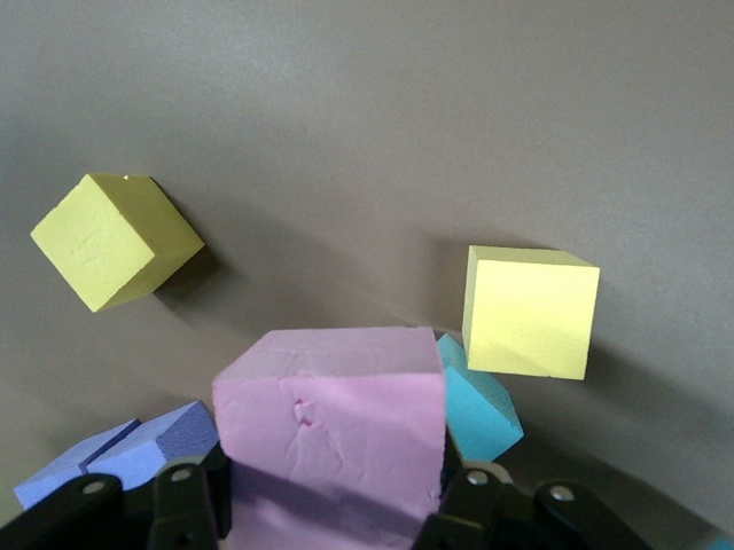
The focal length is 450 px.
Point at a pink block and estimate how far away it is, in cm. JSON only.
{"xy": [329, 426], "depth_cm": 11.4}
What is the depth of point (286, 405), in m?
0.115
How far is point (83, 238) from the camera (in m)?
0.262
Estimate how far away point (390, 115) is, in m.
0.280
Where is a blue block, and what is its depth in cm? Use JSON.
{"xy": [479, 408], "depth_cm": 24.6}
